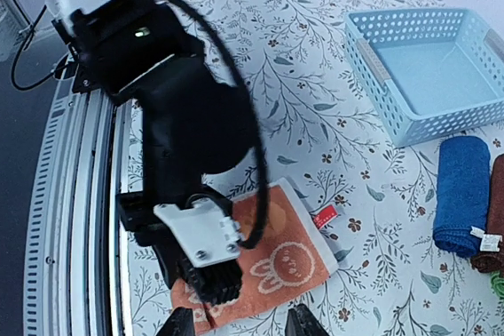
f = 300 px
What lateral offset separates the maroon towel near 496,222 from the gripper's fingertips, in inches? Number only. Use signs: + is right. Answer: +11.4
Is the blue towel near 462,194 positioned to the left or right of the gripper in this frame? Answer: right
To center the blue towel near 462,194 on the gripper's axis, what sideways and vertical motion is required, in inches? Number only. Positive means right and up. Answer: [+10.2, -2.5]
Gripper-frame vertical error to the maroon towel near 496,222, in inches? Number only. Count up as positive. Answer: -3.0
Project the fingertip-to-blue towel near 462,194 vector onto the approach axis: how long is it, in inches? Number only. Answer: 6.8
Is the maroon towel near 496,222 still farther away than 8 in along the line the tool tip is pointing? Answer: No.
